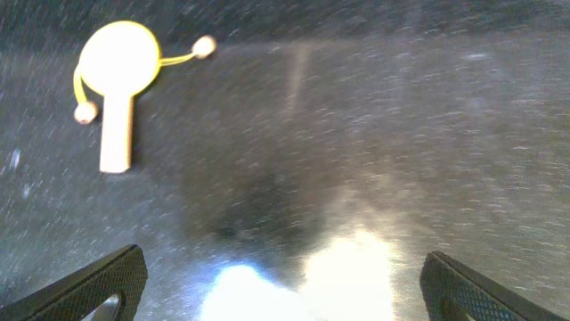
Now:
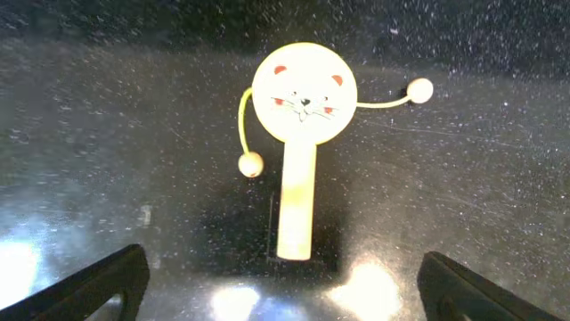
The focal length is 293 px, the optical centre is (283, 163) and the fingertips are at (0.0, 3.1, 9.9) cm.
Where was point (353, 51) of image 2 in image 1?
[160, 26]
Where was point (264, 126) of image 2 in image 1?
[89, 83]
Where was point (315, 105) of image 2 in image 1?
[126, 64]
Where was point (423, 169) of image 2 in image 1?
[215, 104]
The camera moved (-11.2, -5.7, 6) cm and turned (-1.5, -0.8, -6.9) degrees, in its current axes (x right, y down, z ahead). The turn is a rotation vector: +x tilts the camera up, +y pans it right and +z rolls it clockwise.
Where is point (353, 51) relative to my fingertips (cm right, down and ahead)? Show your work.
Match in image 1: (160, 26)
Lens distortion: small
Corrected for the turn = (160, 26) rotated by (1.5, 0.8, 6.9) degrees = (181, 4)
Disparity in x = 181 - 353 = -172 px
Pixels from centre = 181 - 283 = -102 px
Depth = (focal length × move right - pixels from centre × move ahead) / disparity = (293 × (-11.2) - (-102) × 6) / (-172) = (-3281.6 - (-612)) / (-172) = -2669.6 / (-172) = 15.5 cm
Right of the camera = (x - centre x) × depth / focal length = (353 - 283) × 15.5 / 293 = 3.7 cm
Down from the camera = (y - centre y) × depth / focal length = (51 - 163) × 15.5 / 293 = -5.9 cm
From the fingertips = (right, down, depth) - fingertips = (3.7, -5.9, 15.5) - (0.0, 3.1, 9.9) = (3.7, -9.0, 5.6) cm
Would the fingertips close on that exact spot? no
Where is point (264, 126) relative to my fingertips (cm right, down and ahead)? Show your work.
Match in image 1: (89, 83)
Lens distortion: small
Corrected for the turn = (89, 83) rotated by (1.5, 0.8, 6.9) degrees = (105, 53)
Disparity in x = 105 - 264 = -159 px
Pixels from centre = 105 - 283 = -178 px
Depth = (focal length × move right - pixels from centre × move ahead) / disparity = (293 × (-11.2) - (-178) × 6) / (-159) = (-3281.6 - (-1068)) / (-159) = -2213.6 / (-159) = 13.9 cm
Right of the camera = (x - centre x) × depth / focal length = (264 - 283) × 13.9 / 293 = -0.9 cm
Down from the camera = (y - centre y) × depth / focal length = (126 - 163) × 13.9 / 293 = -1.8 cm
From the fingertips = (right, down, depth) - fingertips = (-0.9, -1.8, 13.9) - (0.0, 3.1, 9.9) = (-0.9, -4.9, 4.0) cm
Would the fingertips close on that exact spot? no
